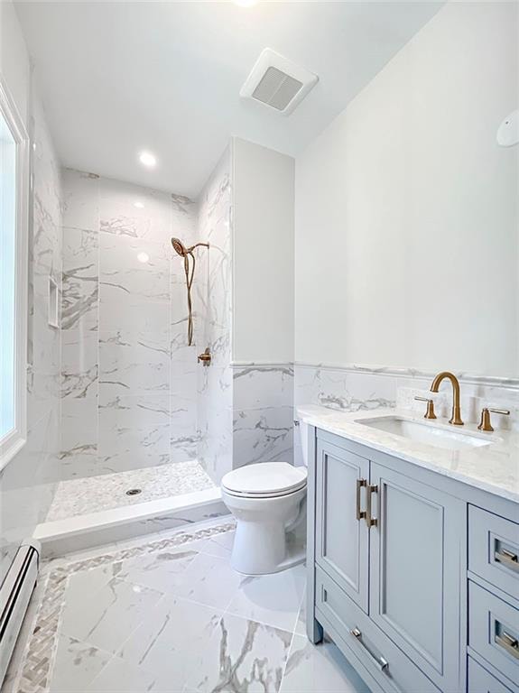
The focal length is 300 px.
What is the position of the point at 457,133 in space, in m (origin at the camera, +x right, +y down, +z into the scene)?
(0.80, -0.86, 1.23)

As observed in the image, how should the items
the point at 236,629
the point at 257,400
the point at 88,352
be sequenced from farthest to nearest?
the point at 88,352
the point at 257,400
the point at 236,629

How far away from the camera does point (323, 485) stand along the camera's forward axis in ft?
3.78

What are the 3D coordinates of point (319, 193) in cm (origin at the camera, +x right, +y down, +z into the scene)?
(40, -103, 204)

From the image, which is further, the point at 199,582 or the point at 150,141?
the point at 150,141

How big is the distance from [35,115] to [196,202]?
1.46 metres

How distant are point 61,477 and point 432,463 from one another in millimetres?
2771

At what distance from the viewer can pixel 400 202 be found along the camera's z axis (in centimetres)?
147

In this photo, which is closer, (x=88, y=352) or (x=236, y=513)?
(x=236, y=513)

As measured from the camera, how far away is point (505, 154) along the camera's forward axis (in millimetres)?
1082

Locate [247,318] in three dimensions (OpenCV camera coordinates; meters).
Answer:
(-0.08, -0.19, 2.10)

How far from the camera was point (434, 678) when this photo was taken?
0.74 m

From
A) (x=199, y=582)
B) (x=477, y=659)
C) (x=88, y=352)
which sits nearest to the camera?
(x=477, y=659)

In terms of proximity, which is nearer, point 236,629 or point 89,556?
point 236,629

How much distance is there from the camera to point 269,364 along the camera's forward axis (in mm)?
2178

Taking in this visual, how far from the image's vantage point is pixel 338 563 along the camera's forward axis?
3.52 ft

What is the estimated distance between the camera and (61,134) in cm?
208

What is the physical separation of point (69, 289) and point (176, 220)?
44.9 inches

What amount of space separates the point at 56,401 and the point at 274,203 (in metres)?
2.20

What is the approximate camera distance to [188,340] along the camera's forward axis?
2.94 m

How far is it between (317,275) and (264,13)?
126 centimetres

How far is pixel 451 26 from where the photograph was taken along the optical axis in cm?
125

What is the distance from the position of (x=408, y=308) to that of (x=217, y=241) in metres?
1.52
